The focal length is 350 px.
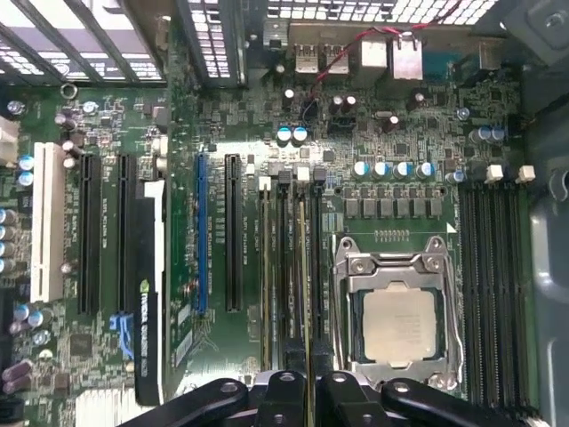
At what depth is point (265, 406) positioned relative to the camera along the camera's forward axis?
9.4cm

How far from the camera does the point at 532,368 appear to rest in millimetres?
214

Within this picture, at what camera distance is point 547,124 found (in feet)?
0.68

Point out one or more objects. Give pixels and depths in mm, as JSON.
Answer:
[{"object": "black graphics card", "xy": [147, 311], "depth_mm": 135}, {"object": "motherboard", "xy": [223, 107], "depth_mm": 213}, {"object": "CPU socket", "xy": [399, 325], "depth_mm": 204}]

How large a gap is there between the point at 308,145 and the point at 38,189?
0.498 feet

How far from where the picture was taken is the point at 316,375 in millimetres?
127

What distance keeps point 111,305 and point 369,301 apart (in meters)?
0.15

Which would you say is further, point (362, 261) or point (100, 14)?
point (362, 261)

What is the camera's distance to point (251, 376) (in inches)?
7.97

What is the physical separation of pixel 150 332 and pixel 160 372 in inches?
0.62

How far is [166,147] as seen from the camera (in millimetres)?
138

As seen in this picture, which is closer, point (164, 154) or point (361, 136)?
point (164, 154)

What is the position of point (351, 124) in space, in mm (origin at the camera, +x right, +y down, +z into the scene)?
(40, -55, 208)

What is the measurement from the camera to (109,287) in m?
0.20

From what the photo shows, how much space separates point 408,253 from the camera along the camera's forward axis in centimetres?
20.9

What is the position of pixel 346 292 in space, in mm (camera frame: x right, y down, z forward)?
(37, 43, 206)

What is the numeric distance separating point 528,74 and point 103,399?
1.043 ft

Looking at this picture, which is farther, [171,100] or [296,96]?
[296,96]
